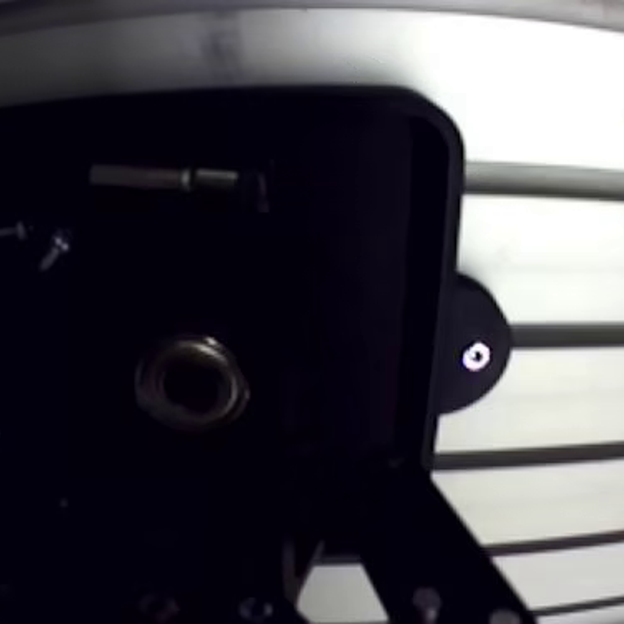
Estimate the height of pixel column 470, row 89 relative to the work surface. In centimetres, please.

0 centimetres

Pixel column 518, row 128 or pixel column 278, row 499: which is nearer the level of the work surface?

Pixel column 518, row 128

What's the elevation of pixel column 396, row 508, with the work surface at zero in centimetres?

8 centimetres

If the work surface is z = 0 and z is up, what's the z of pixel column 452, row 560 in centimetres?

10 centimetres

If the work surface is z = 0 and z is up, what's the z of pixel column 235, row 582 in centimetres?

11 centimetres

